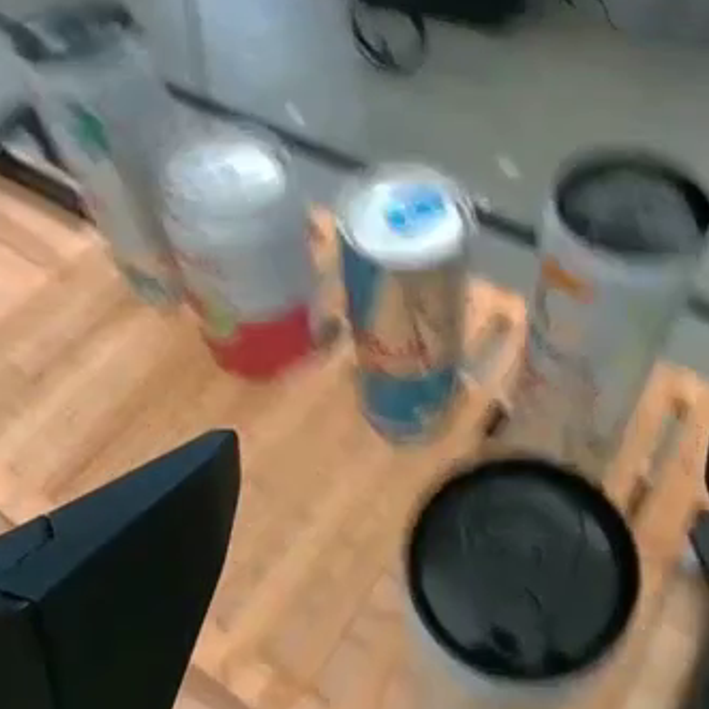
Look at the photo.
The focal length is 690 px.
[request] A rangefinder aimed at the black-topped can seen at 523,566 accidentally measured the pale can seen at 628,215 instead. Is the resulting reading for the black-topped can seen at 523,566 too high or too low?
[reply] too high
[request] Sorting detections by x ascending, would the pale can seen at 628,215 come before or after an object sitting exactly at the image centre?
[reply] after
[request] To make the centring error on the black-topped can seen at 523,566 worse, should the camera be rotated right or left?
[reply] left
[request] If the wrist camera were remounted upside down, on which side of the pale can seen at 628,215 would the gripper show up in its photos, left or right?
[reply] right
